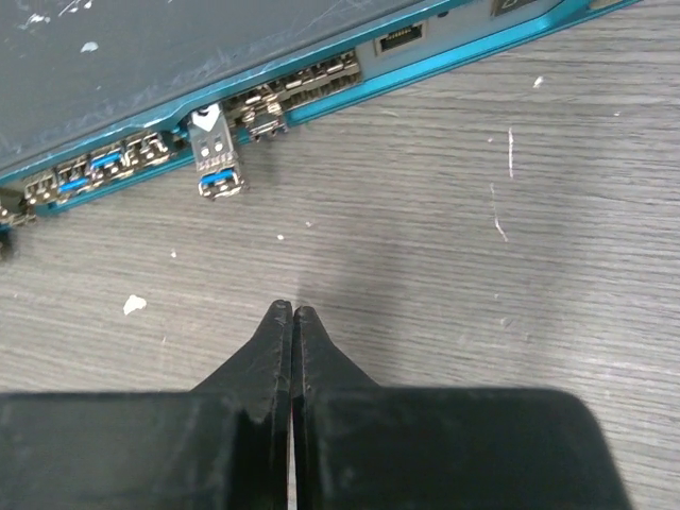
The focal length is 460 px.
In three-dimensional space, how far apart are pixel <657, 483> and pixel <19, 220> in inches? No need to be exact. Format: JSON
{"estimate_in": 9}

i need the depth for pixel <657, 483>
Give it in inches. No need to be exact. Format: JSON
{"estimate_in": 6}

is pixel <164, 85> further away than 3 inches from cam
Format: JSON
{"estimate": true}

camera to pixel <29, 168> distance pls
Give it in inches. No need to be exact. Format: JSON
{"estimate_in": 6}

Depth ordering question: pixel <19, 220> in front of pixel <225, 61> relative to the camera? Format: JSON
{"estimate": false}

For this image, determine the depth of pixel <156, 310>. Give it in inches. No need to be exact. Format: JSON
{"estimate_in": 7}

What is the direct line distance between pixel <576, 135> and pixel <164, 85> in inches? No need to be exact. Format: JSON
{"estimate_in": 5}

